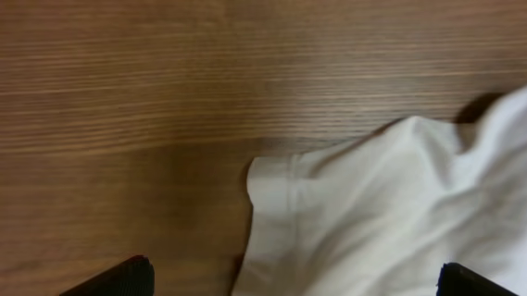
For the fingers to line up with the beige cloth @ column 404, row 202, the hand should shift 0.080 metres to the right.
